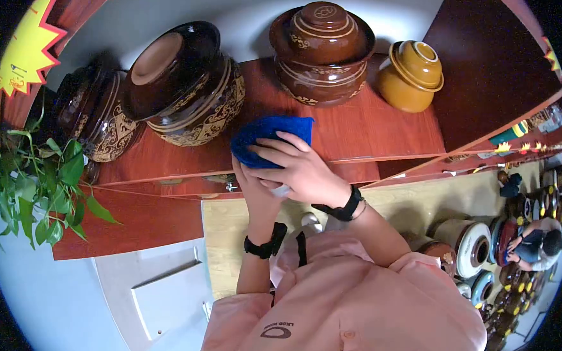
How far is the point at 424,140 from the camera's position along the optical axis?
14.41 inches

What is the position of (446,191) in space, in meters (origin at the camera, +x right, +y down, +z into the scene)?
(1.315, 0.132, 1.151)

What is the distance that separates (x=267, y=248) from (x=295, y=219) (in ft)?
3.20

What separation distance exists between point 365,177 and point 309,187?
634 mm

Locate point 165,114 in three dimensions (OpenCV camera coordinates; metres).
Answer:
(-0.158, -0.083, 0.226)

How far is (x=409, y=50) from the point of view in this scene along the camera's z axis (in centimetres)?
25.6

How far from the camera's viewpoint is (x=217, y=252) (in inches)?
57.85

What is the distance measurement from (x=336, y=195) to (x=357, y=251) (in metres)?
0.24

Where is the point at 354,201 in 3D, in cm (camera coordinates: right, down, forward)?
(11.6, 4.1, 29.4)

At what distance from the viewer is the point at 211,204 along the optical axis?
1.45m

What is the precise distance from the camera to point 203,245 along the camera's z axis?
148.9cm

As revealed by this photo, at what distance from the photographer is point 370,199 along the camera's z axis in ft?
4.34

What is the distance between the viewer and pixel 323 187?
11.32 inches

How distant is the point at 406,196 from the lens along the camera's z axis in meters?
1.25

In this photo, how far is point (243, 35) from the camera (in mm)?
370
